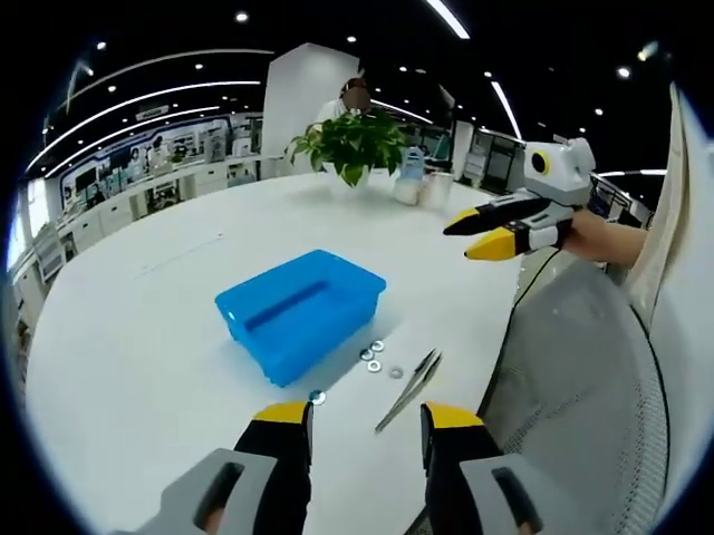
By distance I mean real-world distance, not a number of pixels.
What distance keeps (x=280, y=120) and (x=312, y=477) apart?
3.471m

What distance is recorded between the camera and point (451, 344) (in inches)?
10.89

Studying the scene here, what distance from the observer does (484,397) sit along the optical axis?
0.735ft

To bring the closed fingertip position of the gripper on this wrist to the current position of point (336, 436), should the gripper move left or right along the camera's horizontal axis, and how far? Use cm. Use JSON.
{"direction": "left", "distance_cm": 3.3}

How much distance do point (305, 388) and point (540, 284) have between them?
0.376 m

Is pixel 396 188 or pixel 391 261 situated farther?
pixel 396 188

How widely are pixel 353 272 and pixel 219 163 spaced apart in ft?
8.721

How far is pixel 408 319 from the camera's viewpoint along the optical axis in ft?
1.007

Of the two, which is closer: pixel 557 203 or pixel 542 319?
pixel 557 203

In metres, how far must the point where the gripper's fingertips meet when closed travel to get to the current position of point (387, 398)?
0.106

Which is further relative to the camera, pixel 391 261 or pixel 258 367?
pixel 391 261

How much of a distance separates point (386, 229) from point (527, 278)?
0.349 meters

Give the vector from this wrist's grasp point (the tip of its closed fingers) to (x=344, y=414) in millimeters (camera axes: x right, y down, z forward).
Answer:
(-28, 55, 76)

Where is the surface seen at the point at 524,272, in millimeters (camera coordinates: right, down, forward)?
(350, -36, 453)

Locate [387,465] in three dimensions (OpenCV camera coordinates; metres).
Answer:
(0.014, 0.146, 0.154)

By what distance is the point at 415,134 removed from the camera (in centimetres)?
415.1

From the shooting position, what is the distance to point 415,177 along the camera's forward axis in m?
0.716

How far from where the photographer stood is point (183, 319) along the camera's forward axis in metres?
0.247

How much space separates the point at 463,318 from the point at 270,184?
98.5 cm

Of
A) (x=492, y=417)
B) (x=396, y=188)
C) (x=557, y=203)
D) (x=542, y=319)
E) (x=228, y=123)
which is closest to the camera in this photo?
(x=557, y=203)

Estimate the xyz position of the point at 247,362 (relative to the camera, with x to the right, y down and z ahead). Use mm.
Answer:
(-133, 80, 219)

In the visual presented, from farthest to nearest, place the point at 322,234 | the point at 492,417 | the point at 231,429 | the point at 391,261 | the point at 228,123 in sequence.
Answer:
the point at 228,123 → the point at 322,234 → the point at 391,261 → the point at 492,417 → the point at 231,429

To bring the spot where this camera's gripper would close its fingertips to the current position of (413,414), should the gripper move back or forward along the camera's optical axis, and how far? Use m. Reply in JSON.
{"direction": "forward", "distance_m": 0.082}

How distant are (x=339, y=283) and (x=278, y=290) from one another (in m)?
0.085

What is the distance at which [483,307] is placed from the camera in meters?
0.347

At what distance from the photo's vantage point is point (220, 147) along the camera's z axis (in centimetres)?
221.7

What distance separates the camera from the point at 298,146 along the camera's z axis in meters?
0.613
